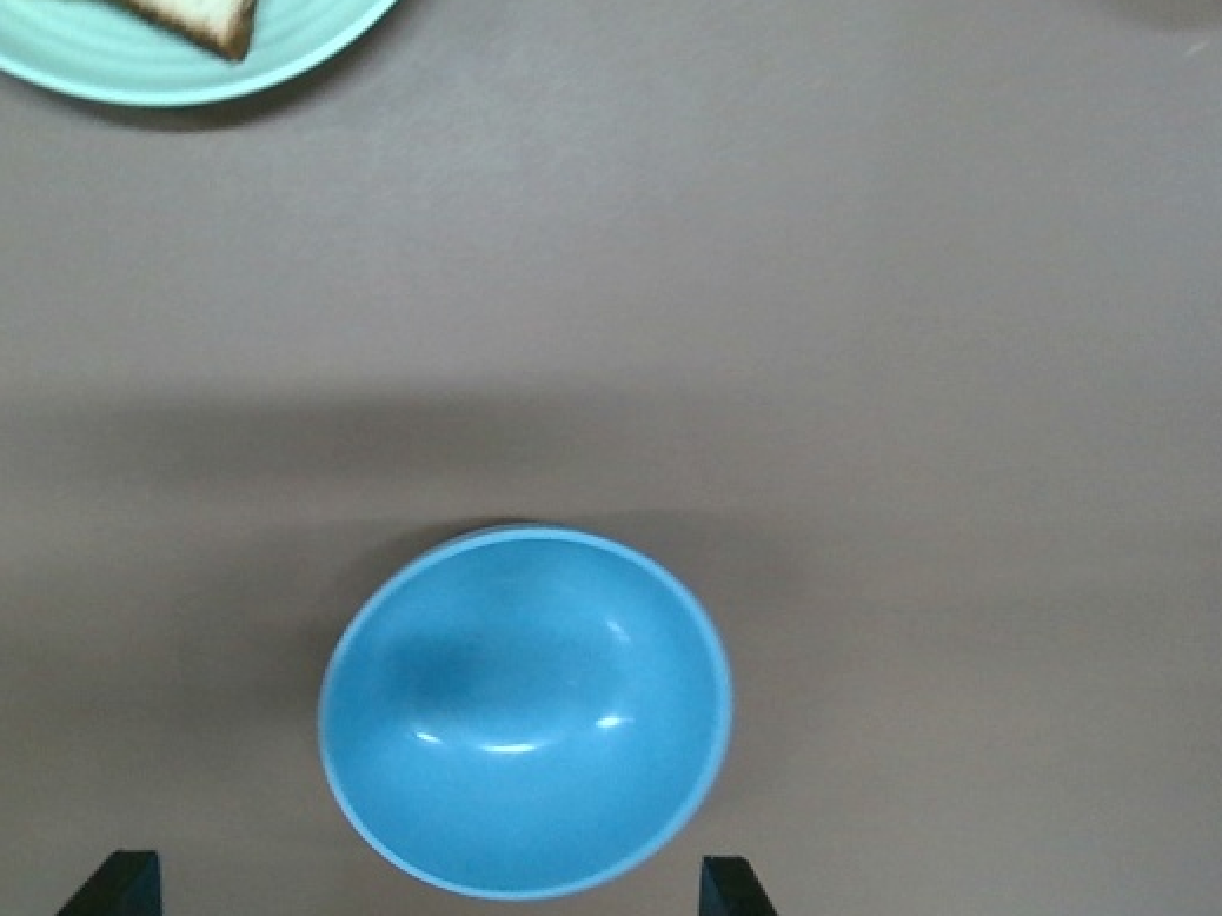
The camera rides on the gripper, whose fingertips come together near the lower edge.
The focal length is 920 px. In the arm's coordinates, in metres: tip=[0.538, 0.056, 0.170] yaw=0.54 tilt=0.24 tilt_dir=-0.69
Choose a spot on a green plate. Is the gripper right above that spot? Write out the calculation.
Green plate: pixel (27, 24)
Going straight down, the gripper lands at: (423, 578)
Gap right in the image ≈ -0.107 m
Gap up in the image ≈ 0.170 m
Image right, in the arm's axes = (cos(yaw), sin(yaw)) = (cos(0.54), sin(0.54)) = (0.858, 0.514)
Image up, in the arm's axes = (-sin(yaw), cos(yaw)) = (-0.514, 0.858)
Move = gap right × image right + gap up × image up = -0.107 × (0.858, 0.514) + 0.170 × (-0.514, 0.858) = (-0.179, 0.091) m
Goal = tip + move = (0.538, 0.056) + (-0.179, 0.091) = (0.359, 0.147) m
Length of the move = √((-0.179)² + 0.091²) = 0.201 m
Lined up (within 0.02 m)? 0.201 ≥ 0.02, so no
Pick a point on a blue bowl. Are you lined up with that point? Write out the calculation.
Blue bowl: pixel (528, 698)
Going straight down, the gripper lands at: (423, 578)
Gap right in the image ≈ 0.037 m
Gap up in the image ≈ -0.056 m
Image right, in the arm's axes = (cos(yaw), sin(yaw)) = (cos(0.54), sin(0.54)) = (0.858, 0.514)
Image up, in the arm's axes = (-sin(yaw), cos(yaw)) = (-0.514, 0.858)
Move = gap right × image right + gap up × image up = 0.037 × (0.858, 0.514) + (-0.056) × (-0.514, 0.858) = (0.061, -0.029) m
Goal = tip + move = (0.538, 0.056) + (0.061, -0.029) = (0.599, 0.027) m
Length of the move = √(0.061² + (-0.029)²) = 0.068 m
Lined up (within 0.02 m)? 0.068 ≥ 0.02, so no
